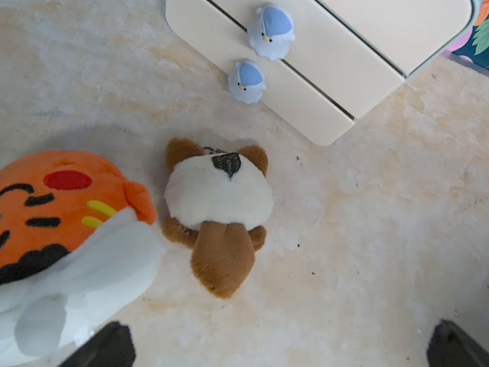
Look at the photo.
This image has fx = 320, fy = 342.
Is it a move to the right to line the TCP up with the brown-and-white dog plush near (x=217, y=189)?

No.

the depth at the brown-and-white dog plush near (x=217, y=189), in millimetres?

About 205 mm.

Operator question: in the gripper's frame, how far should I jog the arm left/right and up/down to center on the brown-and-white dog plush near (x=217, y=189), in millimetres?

45 mm to the left, 22 mm down.

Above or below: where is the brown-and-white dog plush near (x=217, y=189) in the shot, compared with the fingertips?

Above.

